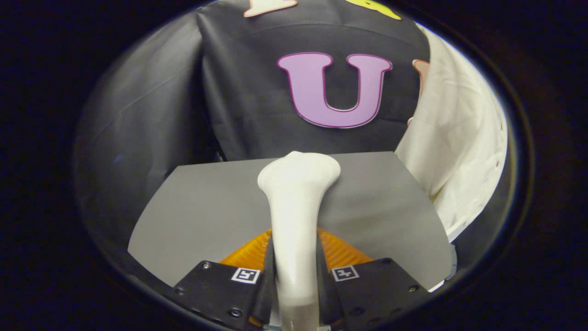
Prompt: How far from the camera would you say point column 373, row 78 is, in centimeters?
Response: 34.3

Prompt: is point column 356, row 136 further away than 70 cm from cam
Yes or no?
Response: No.

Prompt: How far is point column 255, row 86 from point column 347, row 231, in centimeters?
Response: 48.5

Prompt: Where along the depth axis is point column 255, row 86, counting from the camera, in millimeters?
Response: 387

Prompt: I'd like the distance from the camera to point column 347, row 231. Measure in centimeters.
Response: 15.6

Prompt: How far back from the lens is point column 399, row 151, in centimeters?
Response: 25.6

